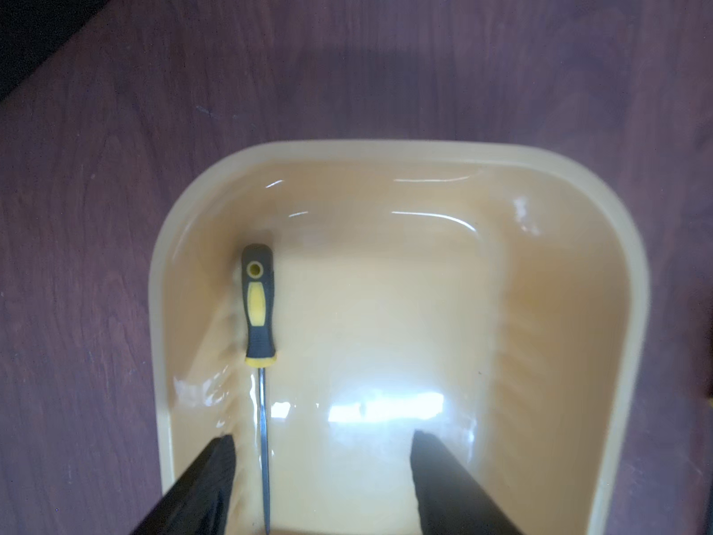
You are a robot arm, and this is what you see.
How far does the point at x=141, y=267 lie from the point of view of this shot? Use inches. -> About 6.4in from the camera.
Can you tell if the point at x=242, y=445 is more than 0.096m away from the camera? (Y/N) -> Y
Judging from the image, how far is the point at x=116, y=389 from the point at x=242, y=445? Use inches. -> Around 3.5in, point to point.
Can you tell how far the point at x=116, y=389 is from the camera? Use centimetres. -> Maybe 17.4cm.
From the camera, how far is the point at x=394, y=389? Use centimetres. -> I'd estimate 17.6cm.
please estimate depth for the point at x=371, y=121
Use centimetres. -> Approximately 15.7cm.
